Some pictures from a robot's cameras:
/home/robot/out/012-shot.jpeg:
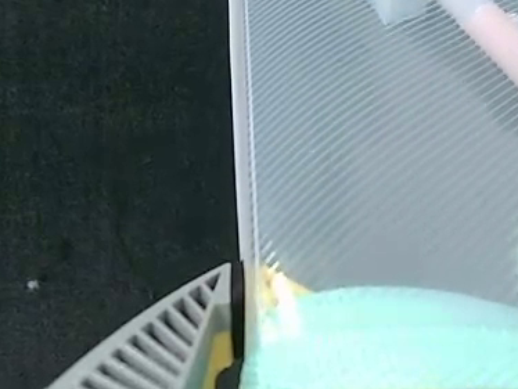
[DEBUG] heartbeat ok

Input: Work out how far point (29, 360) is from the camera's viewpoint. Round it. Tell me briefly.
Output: 24 centimetres or so.
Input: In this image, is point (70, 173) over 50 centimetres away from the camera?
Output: no
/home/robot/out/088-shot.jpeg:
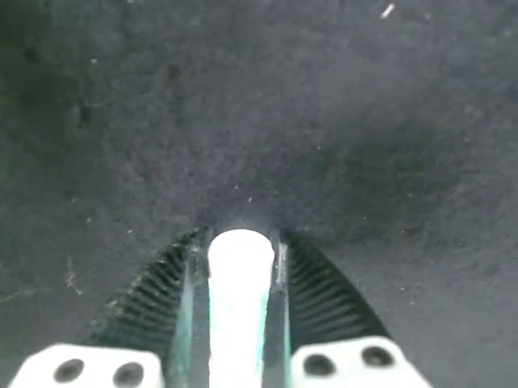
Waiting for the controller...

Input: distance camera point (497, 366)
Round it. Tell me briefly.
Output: About 17 centimetres.
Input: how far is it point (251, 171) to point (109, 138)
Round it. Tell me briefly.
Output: Just about 5 centimetres.
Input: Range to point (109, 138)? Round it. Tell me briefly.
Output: It's about 11 centimetres away.
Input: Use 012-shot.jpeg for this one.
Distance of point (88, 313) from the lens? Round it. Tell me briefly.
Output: Looks like 25 centimetres.
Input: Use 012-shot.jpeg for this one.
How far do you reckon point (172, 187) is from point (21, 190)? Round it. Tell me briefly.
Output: Approximately 6 centimetres.
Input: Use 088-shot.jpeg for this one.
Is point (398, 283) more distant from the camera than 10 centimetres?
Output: yes
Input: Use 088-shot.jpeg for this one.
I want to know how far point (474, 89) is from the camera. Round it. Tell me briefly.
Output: Close to 10 centimetres.
